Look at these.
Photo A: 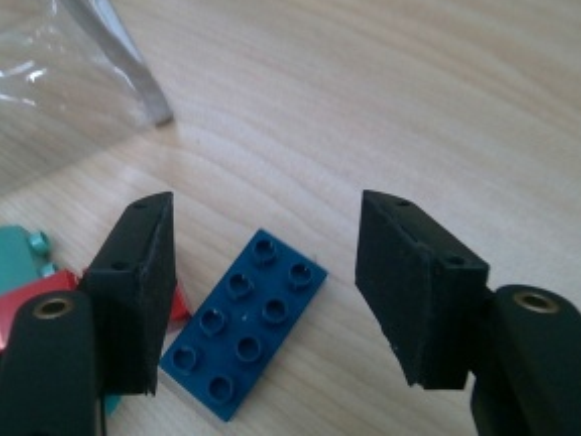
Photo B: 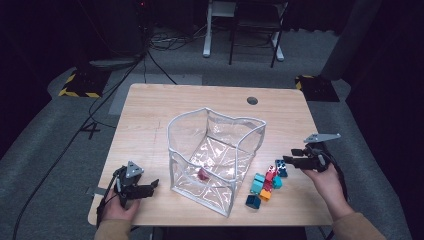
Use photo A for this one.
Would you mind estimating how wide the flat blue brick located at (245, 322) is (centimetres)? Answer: 3.2 centimetres
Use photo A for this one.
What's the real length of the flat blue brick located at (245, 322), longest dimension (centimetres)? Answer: 6.3 centimetres
